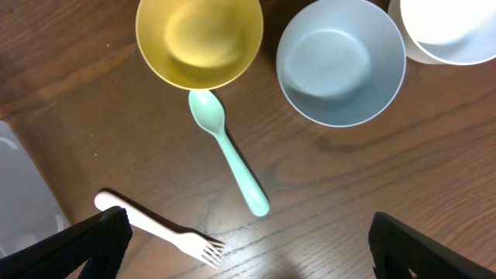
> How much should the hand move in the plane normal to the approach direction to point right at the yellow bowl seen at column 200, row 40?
It's 5.2 centimetres left and 5.4 centimetres up in the gripper's frame.
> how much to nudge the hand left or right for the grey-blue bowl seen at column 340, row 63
That's 10.3 centimetres right.
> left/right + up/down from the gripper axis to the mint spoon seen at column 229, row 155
To center the mint spoon seen at column 229, row 155 on the tool axis, the gripper moves 2.0 centimetres left and 6.1 centimetres down.
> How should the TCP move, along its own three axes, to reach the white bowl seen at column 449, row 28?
The hand-frame displacement from the fingertips to the white bowl seen at column 449, row 28 is 22.0 centimetres right, 6.8 centimetres up and 22.6 centimetres forward.
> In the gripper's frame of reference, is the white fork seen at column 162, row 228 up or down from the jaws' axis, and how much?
The TCP, moving up or down in gripper coordinates to center on the white fork seen at column 162, row 228, needs to go 14.2 centimetres down.
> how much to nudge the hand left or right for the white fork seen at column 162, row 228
That's 9.7 centimetres left.
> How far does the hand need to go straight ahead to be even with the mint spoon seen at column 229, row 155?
It's 17.3 centimetres.
